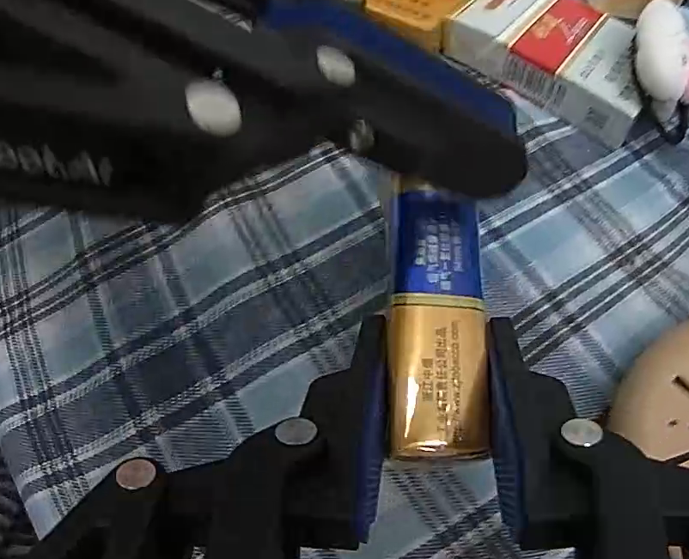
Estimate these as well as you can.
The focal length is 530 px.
Query: Need the closer of pixel column 299, row 387 and pixel column 570, row 509 to the camera.
Result: Pixel column 570, row 509.
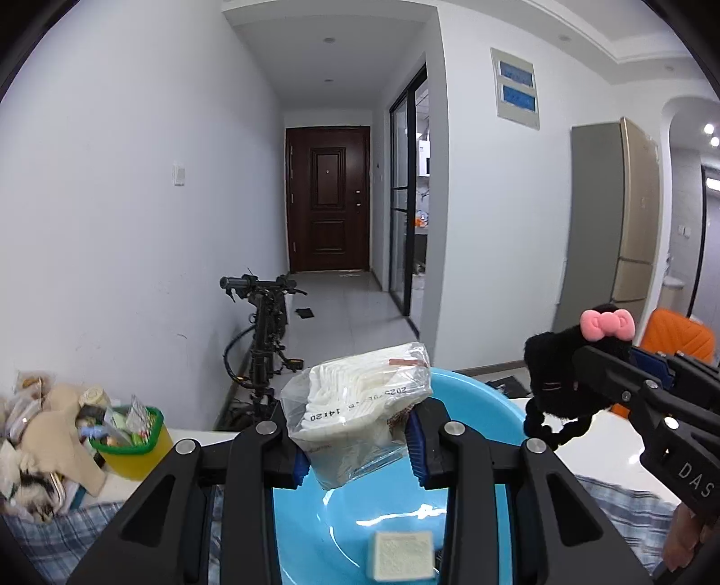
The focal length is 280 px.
Query: Need the closer of the blue basin at column 477, row 405 and the bicycle at column 266, row 342 to the camera.
Result: The blue basin.
